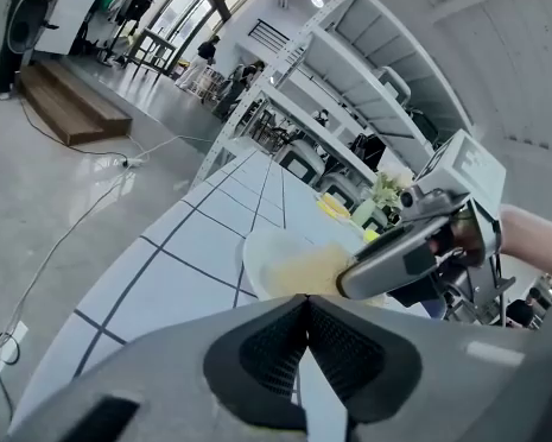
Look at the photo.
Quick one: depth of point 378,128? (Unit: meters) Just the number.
1.341
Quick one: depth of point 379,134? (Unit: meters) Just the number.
1.384
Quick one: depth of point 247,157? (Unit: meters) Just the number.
0.474
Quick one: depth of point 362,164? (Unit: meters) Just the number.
0.977
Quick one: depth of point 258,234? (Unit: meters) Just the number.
0.203
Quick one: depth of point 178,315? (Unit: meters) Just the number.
0.102
